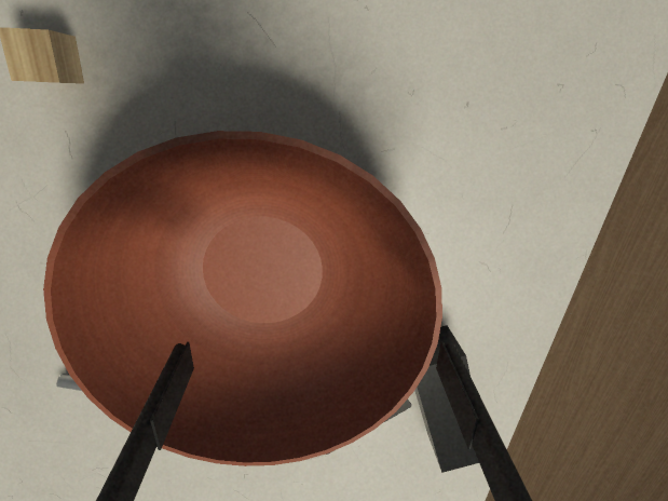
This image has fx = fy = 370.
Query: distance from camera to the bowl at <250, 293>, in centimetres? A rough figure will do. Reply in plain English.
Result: Close to 24 cm.
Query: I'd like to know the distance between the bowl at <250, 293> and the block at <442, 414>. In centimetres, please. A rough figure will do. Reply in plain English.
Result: That's roughly 15 cm.
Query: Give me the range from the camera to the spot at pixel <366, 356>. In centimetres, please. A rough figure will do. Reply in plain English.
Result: The spot at pixel <366, 356> sits about 23 cm away.
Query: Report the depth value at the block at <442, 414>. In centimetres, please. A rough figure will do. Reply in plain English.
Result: 26 cm or so.
